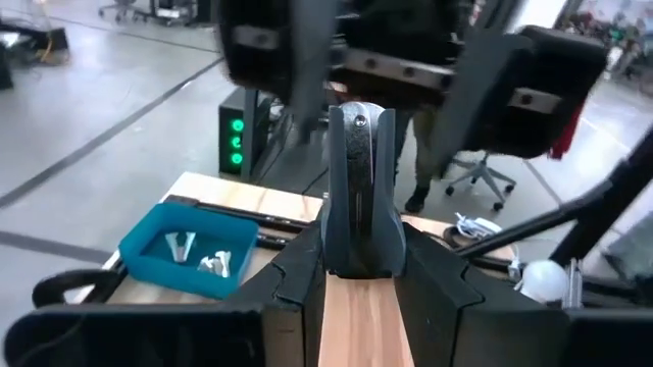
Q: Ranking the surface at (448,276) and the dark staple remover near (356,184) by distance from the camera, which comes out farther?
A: dark staple remover near (356,184)
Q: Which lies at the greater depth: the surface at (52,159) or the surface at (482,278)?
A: surface at (52,159)
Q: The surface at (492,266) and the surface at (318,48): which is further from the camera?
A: surface at (492,266)
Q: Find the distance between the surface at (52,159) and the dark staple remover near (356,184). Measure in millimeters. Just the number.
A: 2577
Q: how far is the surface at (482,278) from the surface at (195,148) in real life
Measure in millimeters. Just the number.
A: 2560
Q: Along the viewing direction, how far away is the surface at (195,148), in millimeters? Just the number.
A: 2405
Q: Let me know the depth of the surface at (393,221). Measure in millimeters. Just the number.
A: 92
